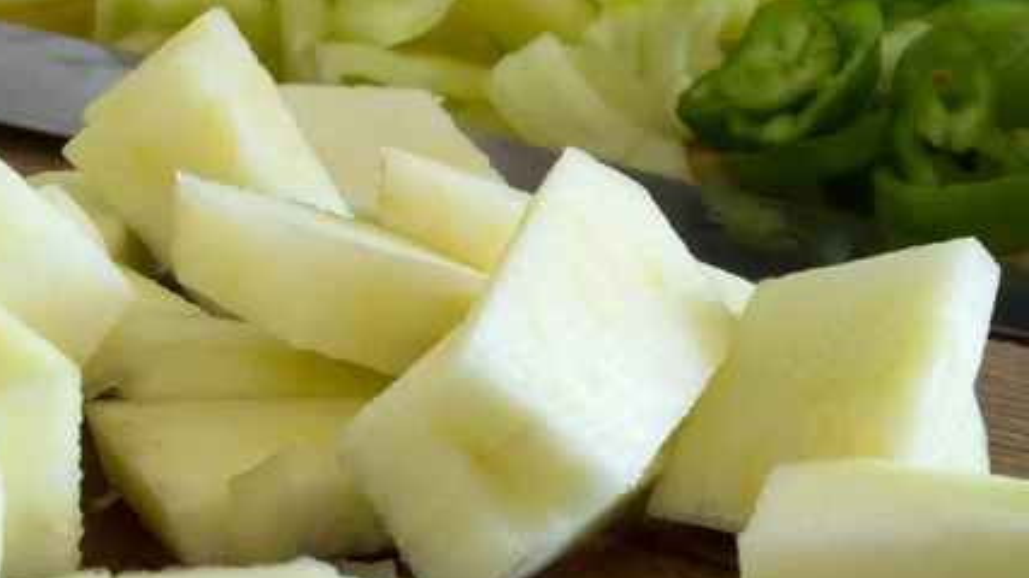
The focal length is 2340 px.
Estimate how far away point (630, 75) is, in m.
0.285
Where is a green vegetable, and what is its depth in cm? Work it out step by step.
Pixel: (789, 75)
Opposite edges: (692, 131), (880, 22)
Apparent size = sqrt((880 - 692)^2 + (131 - 22)^2) = 217 px
Physical size ≈ 2.5 cm
Depth = focal length * physical size / apparent size = 2340 * 2.5 / 217 = 27.0 cm
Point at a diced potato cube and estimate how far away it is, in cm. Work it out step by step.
Pixel: (541, 393)
Opposite edges: (415, 571), (661, 215)
Apparent size = sqrt((661 - 415)^2 + (571 - 215)^2) = 433 px
Physical size ≈ 3.4 cm
Depth = focal length * physical size / apparent size = 2340 * 3.4 / 433 = 18.4 cm
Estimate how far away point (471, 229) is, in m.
0.202
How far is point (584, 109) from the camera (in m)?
0.276
